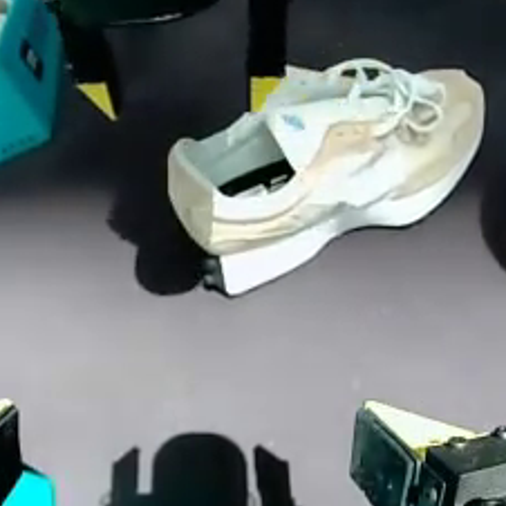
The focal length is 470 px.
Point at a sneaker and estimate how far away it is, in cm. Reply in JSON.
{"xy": [330, 162], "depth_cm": 30.0}
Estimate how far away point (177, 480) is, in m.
0.304
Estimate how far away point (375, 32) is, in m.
0.506
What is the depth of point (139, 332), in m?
0.386
